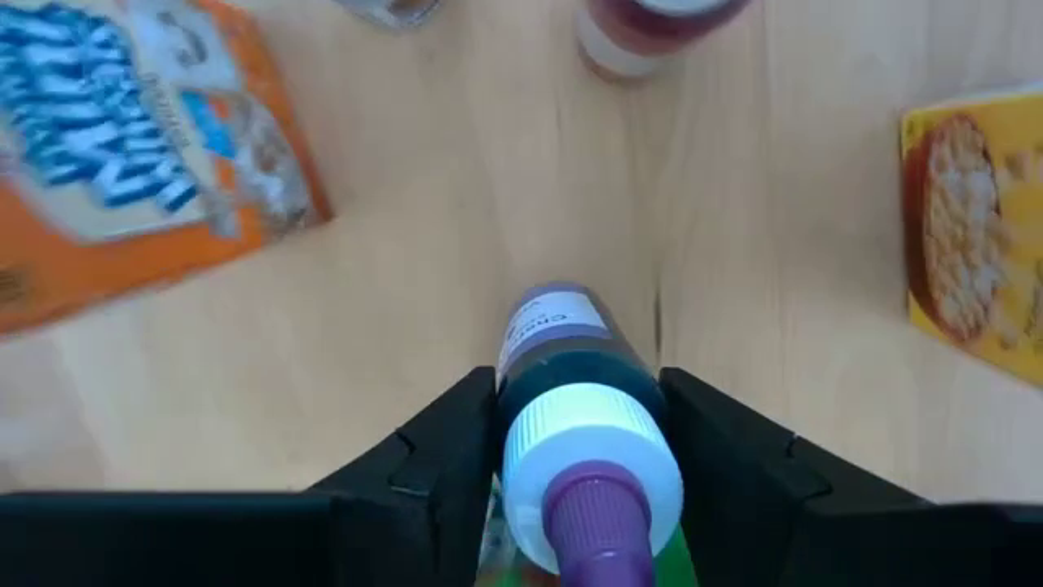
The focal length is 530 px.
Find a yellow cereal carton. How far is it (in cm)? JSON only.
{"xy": [972, 139], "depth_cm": 13.7}
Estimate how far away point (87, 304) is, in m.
0.09
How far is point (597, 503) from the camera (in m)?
0.07
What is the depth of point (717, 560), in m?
0.08
